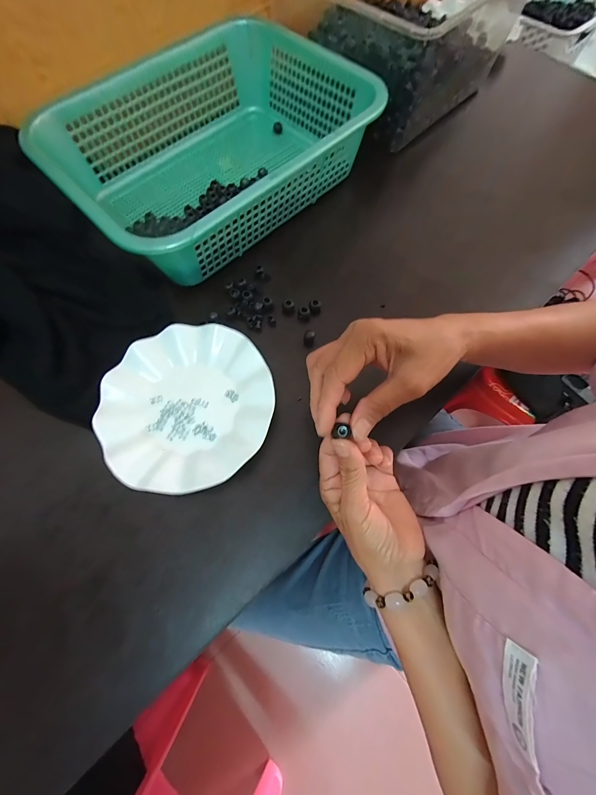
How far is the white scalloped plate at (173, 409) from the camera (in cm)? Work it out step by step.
Edge pixels: (96, 409), (274, 409)
True size ≈ 19.7 cm
Apparent size = 274 - 96 = 178 px
Focal length ≈ 310 px
Depth = focal length * true size / apparent size = 310 * 19.7 / 178 = 34.3 cm
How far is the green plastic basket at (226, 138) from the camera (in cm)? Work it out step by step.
Edge pixels: (102, 233), (345, 58)
True size ≈ 41.1 cm
Apparent size = sqrt((345 - 102)^2 + (233 - 58)^2) = 299 px
Depth = focal length * true size / apparent size = 310 * 41.1 / 299 = 42.6 cm
